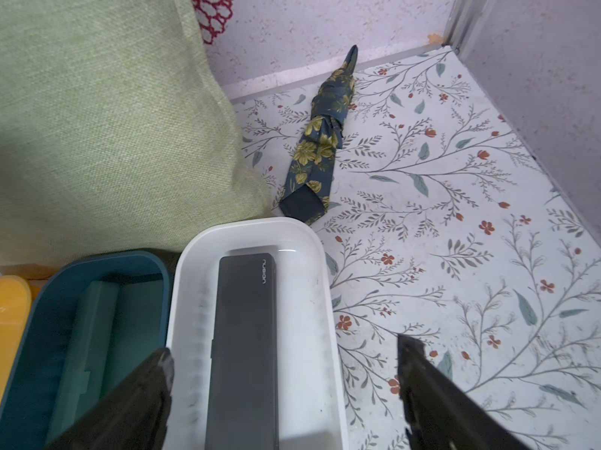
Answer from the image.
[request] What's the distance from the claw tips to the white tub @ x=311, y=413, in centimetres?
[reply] 21.5 centimeters
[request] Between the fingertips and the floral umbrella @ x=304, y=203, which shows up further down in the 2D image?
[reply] the fingertips
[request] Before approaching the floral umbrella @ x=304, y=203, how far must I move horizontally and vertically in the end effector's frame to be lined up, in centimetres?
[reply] 2.5 centimeters right / 5.1 centimeters down
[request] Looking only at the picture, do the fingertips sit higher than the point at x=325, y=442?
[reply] yes
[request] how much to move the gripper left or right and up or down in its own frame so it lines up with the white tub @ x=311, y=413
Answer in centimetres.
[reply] 2.7 centimeters right / 19.5 centimeters down
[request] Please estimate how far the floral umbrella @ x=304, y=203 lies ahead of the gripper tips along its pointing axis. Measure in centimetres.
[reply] 26.5 centimeters
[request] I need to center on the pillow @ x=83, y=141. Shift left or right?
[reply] left
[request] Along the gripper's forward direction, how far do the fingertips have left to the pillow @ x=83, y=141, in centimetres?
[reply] 13.5 centimeters
